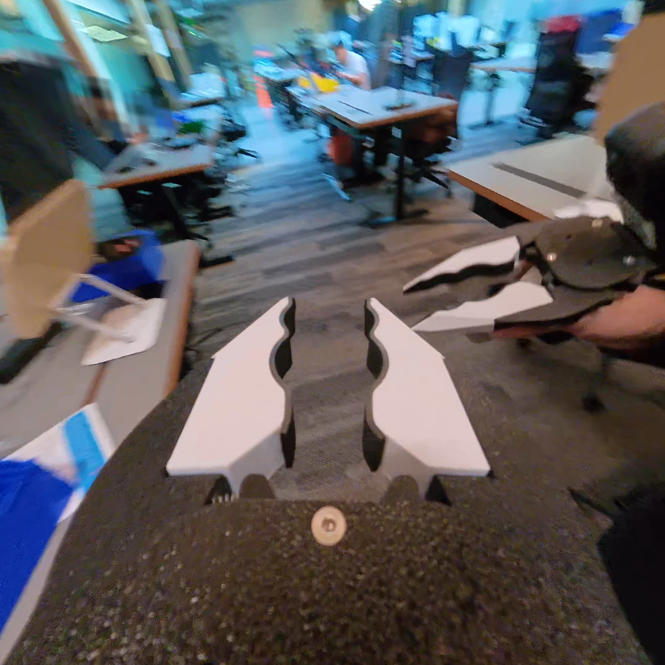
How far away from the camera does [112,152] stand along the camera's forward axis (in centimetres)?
230.8

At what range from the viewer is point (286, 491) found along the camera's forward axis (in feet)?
3.685

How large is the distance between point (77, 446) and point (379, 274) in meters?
1.844

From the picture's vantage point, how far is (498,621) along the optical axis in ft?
0.132

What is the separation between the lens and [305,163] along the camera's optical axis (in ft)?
13.668

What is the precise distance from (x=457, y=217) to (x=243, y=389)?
2850 mm

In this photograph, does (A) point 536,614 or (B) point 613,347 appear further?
(B) point 613,347

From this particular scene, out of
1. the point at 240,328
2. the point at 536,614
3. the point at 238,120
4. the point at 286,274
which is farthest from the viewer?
the point at 238,120

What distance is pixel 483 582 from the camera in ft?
0.144

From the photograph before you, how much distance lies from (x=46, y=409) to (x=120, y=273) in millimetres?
436

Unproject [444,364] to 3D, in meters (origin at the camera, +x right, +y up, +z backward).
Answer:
(0.037, -0.011, -0.093)

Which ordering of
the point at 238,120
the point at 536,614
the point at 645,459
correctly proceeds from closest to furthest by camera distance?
the point at 536,614
the point at 645,459
the point at 238,120

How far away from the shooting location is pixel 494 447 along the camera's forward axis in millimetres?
68

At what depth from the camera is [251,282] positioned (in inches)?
86.26

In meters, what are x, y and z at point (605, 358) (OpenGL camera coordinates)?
(1.152, -0.111, -1.203)

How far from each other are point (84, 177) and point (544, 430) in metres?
4.642

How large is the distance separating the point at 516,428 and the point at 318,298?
190.5 centimetres

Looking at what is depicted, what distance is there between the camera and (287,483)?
3.756 ft

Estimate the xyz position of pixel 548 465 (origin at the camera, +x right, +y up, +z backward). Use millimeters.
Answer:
(49, -30, -64)

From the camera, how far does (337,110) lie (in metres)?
2.385

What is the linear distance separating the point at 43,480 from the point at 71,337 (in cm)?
50.3

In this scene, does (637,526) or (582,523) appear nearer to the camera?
(582,523)

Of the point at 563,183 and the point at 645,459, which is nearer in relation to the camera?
the point at 563,183
